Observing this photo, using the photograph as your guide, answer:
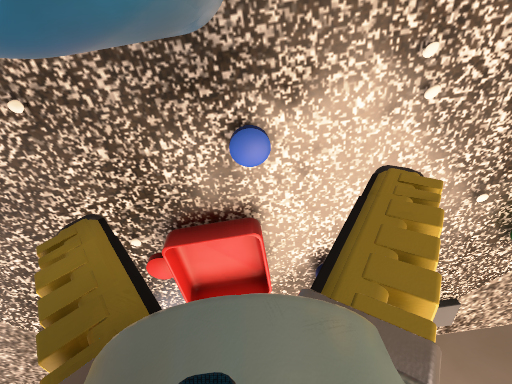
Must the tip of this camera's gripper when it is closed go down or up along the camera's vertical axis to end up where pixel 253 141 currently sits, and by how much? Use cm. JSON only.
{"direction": "up", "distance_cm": 4.9}

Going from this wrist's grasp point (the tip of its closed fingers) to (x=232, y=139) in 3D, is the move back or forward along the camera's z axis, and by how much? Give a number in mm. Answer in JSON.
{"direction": "forward", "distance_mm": 76}

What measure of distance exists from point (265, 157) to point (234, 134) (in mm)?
30

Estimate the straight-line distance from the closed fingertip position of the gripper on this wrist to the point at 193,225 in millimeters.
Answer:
140

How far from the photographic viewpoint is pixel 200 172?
0.216 m

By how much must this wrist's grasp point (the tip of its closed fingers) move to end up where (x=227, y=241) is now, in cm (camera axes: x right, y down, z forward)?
(-2.2, 3.7, 13.8)

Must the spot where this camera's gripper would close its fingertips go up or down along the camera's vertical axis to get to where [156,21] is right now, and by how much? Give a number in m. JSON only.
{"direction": "up", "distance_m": 0.050}

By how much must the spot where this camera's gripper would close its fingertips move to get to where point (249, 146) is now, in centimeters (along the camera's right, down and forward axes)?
(0.1, -4.6, 7.8)

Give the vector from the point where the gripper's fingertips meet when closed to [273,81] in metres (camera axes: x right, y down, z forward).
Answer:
(0.019, -0.089, 0.064)

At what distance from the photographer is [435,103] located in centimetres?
19.7

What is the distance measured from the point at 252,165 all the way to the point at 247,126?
31mm

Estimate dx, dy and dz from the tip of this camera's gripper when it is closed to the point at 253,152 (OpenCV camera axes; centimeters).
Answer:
(0.4, -4.2, 8.1)

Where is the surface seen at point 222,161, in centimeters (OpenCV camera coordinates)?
(-2.7, -2.5, 21.2)

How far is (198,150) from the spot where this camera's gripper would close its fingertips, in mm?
106

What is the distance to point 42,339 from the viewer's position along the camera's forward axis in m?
0.062

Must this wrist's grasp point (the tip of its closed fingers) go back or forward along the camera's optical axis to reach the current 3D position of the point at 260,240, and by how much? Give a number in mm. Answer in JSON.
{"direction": "forward", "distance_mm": 109}

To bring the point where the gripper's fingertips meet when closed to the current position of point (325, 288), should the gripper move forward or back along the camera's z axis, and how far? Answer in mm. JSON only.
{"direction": "back", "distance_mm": 53}

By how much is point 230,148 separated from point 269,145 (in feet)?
0.098

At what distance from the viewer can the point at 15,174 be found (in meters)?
0.206

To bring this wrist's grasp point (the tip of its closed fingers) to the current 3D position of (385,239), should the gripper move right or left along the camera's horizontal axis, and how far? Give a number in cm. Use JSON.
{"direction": "right", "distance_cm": 4.2}
